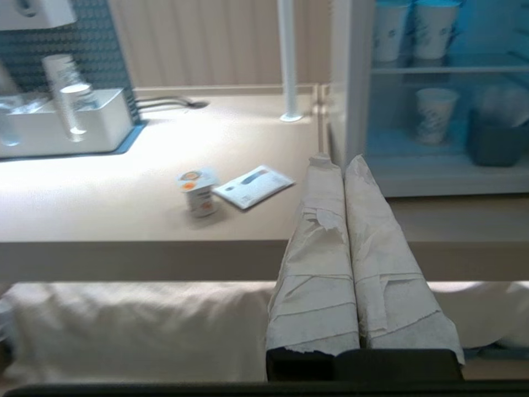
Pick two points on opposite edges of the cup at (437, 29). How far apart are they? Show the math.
Physical span ≈ 6.2 cm
Edges: (415, 28), (452, 30)
Span in pixels = sqrt((452 - 415)^2 + (30 - 28)^2) = 37 px
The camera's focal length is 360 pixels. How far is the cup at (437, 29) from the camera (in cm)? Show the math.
Distance from the camera = focal length * physical span / span in pixels = 360 * 6.2 / 37 = 60.3 cm
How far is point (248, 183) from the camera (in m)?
0.683
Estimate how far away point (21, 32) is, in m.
0.792
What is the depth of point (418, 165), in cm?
63.1
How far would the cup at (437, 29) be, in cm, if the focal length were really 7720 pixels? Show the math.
Distance from the camera = focal length * physical span / span in pixels = 7720 * 6.2 / 37 = 1293.6 cm
